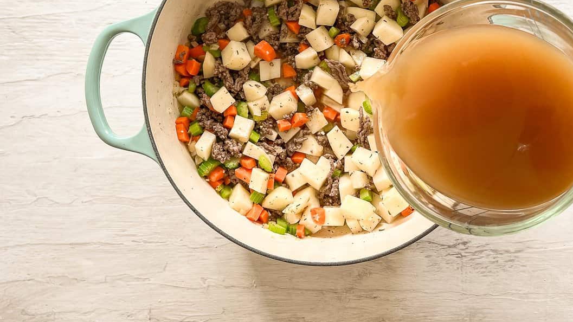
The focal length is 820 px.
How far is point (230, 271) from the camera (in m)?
0.67
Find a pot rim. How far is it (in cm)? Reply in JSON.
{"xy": [147, 57], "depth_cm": 58.7}
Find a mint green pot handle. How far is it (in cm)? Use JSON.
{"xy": [94, 86], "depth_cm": 58.7}
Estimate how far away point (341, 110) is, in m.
0.65
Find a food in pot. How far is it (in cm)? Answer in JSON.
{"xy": [298, 88], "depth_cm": 65.1}
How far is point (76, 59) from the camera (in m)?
0.67
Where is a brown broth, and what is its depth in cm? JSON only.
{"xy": [488, 116], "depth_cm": 51.9}
